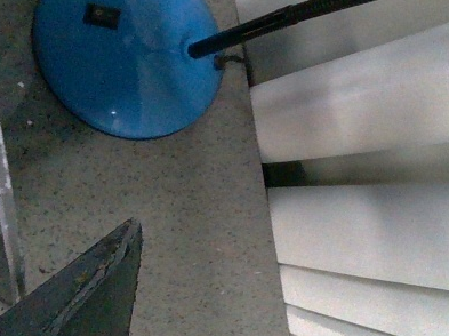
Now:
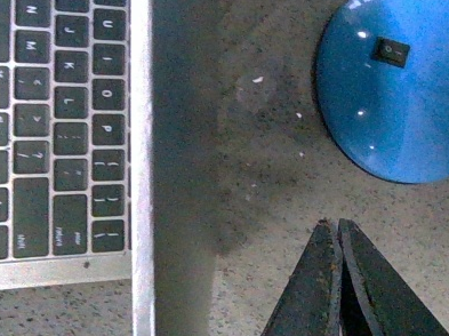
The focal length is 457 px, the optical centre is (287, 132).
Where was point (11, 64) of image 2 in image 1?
out of view
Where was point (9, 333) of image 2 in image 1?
out of view
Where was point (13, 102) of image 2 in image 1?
out of view
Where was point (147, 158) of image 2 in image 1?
moved
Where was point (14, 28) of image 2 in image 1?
out of view
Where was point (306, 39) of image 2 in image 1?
[18, 10]
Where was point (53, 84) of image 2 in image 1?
out of view
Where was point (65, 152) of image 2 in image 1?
out of view
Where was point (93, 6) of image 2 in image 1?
out of view
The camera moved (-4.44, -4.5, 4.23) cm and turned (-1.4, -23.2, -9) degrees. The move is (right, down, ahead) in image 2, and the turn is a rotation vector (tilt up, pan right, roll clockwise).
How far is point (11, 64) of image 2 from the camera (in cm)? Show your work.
Same point in image 1: out of view, so can't triangulate
Estimated depth ~ 23.6 cm
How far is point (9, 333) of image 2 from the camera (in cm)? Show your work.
Same point in image 1: out of view, so can't triangulate
Estimated depth ~ 23.8 cm
